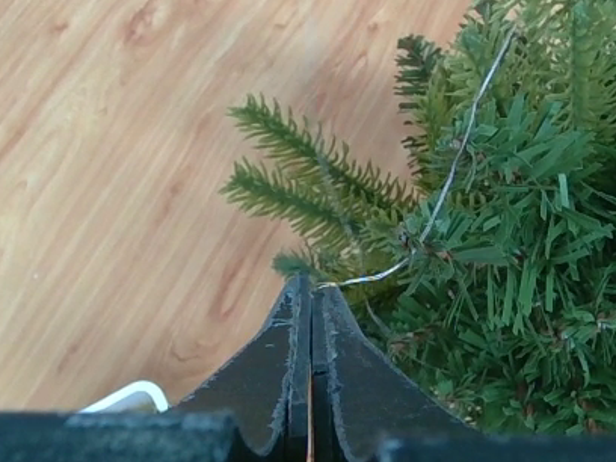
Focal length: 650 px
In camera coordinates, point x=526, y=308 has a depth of 0.160 meters.
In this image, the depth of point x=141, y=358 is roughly 0.496 meters.
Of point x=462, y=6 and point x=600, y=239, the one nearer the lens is point x=600, y=239.
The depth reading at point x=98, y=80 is 0.562 meters.
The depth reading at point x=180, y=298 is 0.509 meters.
